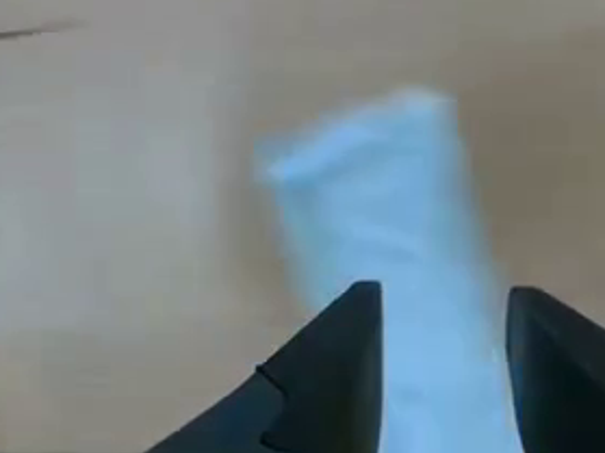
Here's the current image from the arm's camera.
> Where along the depth axis is the spot at (x=519, y=376), counting from the camera?
[A] 97 mm
[B] 200 mm
[A]
> How far away from the viewer does the spot at (x=525, y=211) sit?
[A] 132 mm
[B] 288 mm
[A]
> Let me know the depth of the spot at (x=439, y=365).
[A] 75 mm
[B] 143 mm
[C] 273 mm
[B]
> i need the depth for the spot at (x=293, y=282)
[A] 146 mm
[B] 226 mm
[A]
> Checking: how far is the spot at (x=423, y=334) from my camera right now?
[A] 74 mm
[B] 38 mm
[C] 20 mm
[D] 142 mm
[D]
> The spot at (x=144, y=76) is less than 110 mm from camera, true?
[A] No
[B] Yes
[A]
> Using depth, how far is the spot at (x=293, y=282) from the spot at (x=519, y=376)?
[A] 60 mm
[B] 85 mm
[A]
